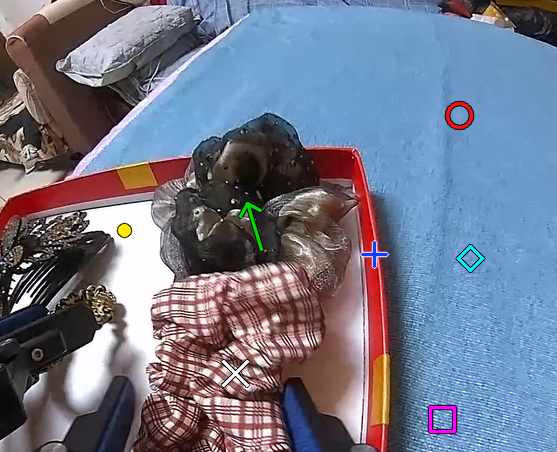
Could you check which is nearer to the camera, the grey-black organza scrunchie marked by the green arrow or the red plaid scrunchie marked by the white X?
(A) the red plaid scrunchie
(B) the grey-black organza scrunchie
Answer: (A)
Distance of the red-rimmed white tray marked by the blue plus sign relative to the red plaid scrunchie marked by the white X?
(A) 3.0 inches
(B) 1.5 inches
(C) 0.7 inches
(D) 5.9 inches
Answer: (A)
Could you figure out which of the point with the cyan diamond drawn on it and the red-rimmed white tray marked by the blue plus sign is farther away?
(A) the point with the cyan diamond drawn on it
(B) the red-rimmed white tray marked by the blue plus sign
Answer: (A)
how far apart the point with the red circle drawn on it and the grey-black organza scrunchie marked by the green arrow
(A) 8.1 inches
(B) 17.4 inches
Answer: (A)
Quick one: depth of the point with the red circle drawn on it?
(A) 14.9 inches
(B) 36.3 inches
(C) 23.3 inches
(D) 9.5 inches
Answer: (D)
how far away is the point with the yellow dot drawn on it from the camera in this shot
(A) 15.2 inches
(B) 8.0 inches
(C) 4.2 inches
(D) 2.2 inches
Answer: (B)
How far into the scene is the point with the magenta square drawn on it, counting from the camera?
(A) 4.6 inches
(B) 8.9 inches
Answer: (A)
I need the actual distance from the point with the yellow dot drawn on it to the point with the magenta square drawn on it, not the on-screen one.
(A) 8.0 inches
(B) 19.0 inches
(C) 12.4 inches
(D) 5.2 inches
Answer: (A)
